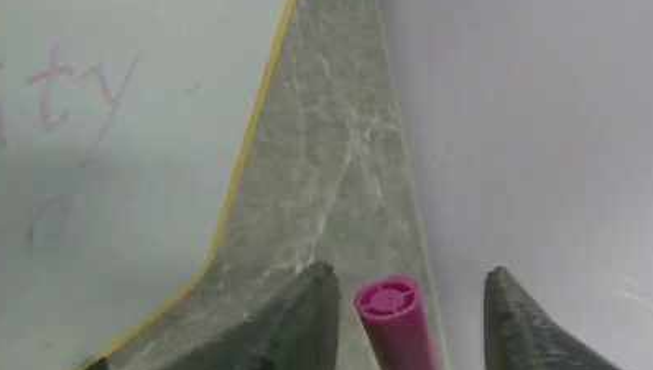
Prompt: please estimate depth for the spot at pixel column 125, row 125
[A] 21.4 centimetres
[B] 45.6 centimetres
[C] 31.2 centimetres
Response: [C]

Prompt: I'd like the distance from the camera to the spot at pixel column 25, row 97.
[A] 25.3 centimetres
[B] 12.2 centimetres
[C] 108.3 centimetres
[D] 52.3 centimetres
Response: [A]

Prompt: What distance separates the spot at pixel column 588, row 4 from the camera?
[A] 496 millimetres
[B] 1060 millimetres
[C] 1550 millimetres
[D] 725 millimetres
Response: [D]

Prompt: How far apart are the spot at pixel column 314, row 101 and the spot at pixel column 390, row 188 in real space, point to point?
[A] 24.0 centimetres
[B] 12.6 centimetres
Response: [B]

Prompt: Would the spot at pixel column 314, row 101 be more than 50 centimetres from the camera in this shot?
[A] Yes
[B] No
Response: [A]

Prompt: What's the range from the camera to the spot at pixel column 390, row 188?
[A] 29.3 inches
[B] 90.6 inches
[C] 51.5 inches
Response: [A]

